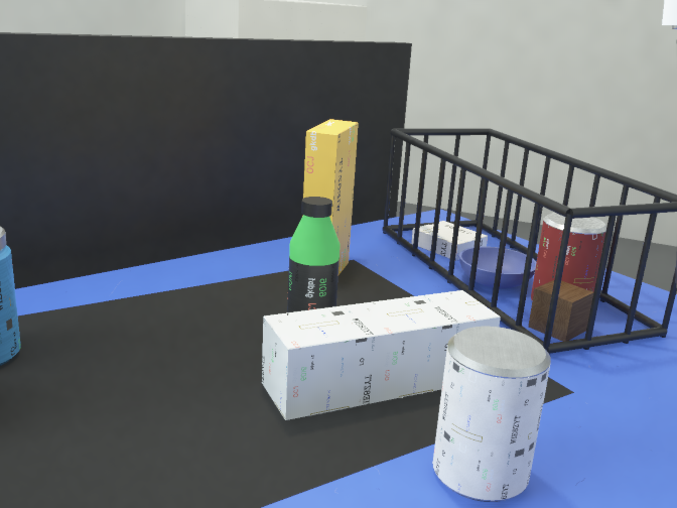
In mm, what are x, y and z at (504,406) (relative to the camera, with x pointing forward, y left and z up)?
(482, -114, -105)

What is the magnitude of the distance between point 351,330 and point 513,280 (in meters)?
0.332

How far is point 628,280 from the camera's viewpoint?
0.957 m

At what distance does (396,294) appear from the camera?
2.834 feet

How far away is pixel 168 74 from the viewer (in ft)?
3.205

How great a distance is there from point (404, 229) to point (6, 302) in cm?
60.3

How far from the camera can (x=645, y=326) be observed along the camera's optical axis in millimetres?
820

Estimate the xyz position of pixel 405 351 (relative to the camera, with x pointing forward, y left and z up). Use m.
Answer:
(0.625, -0.059, -0.086)

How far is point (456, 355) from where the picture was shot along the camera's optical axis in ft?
1.626

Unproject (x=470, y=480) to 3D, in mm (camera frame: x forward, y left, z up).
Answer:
(507, -95, -163)

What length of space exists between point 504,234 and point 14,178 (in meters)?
0.599

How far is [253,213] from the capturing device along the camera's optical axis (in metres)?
1.135

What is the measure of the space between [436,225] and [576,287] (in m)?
0.211

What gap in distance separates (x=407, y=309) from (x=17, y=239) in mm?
543

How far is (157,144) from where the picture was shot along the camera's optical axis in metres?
0.999

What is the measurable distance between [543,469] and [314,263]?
284mm

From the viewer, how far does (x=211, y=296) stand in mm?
827

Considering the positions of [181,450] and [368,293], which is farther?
[368,293]

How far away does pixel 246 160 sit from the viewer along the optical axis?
109.7 centimetres
